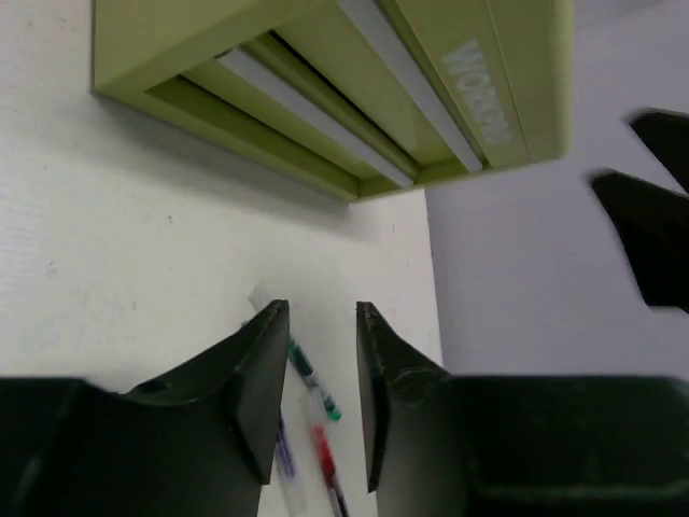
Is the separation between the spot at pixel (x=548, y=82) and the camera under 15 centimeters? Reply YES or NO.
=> NO
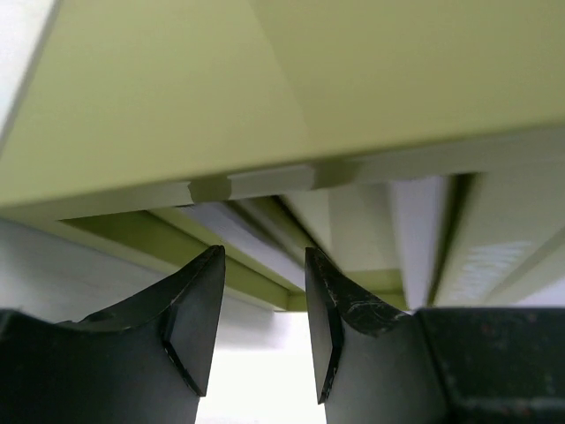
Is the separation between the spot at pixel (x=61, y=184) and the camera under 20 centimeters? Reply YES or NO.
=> YES
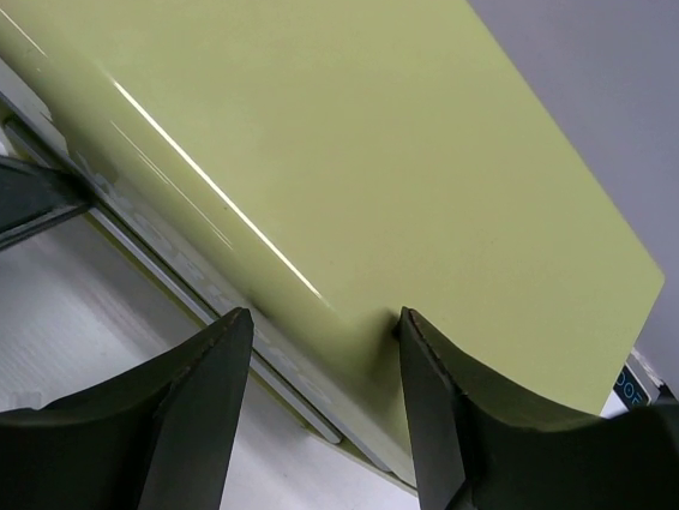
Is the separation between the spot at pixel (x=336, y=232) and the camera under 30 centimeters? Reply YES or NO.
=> YES
